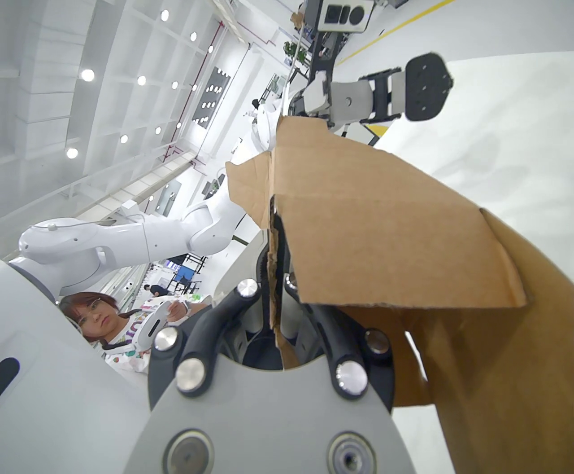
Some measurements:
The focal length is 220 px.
[INFO] measured depth of point [106, 179]: 502 centimeters.
[INFO] farther target (point [162, 309], point [66, 205]): Point [66, 205].
[INFO] depth of point [426, 67]: 19 centimeters.
[INFO] point [387, 252] distance to camera: 7 centimeters.
